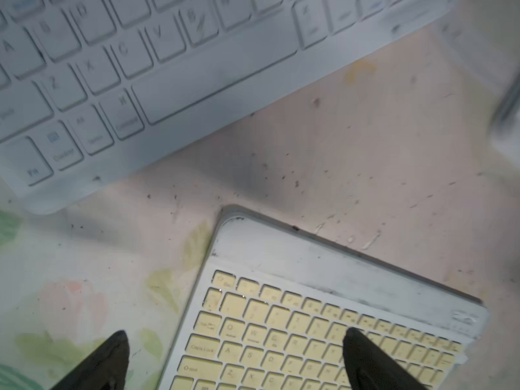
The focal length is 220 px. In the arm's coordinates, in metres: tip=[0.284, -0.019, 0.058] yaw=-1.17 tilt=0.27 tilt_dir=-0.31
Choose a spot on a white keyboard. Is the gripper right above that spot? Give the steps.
White keyboard: at (79, 87)
Spot straight below the gripper: (223, 272)
Gap right in the picture ≈ -0.066 m
Gap up in the picture ≈ 0.098 m
Picture right, in the arm's axes = (cos(yaw), sin(yaw)) = (cos(-1.17), sin(-1.17)) = (0.390, -0.921)
Picture up, in the arm's axes = (-sin(yaw), cos(yaw)) = (0.921, 0.390)
Move = gap right × picture right + gap up × picture up = -0.066 × (0.390, -0.921) + 0.098 × (0.921, 0.390) = (0.065, 0.099) m
Goal = tip + move = (0.284, -0.019) + (0.065, 0.099) = (0.349, 0.080) m
Length of the move = √(0.065² + 0.099²) = 0.118 m
Lined up (within 0.02 m)? 0.118 ≥ 0.02, so no
